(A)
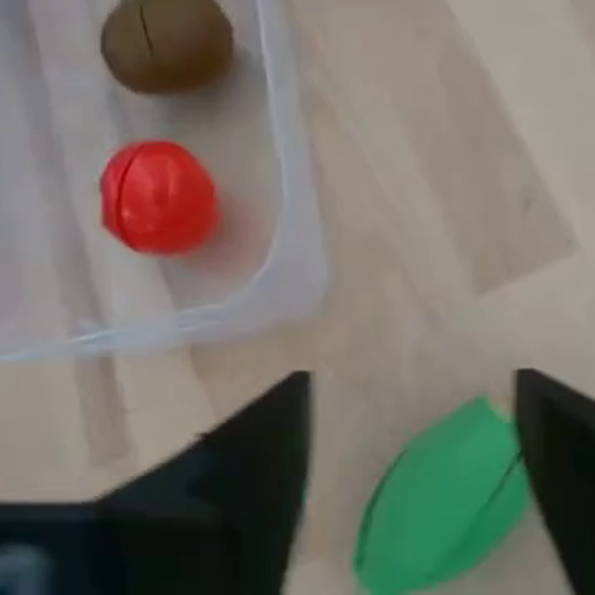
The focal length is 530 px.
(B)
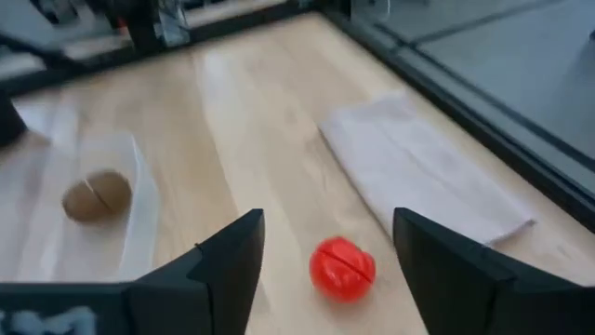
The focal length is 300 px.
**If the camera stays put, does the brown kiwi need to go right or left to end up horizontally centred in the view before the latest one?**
right

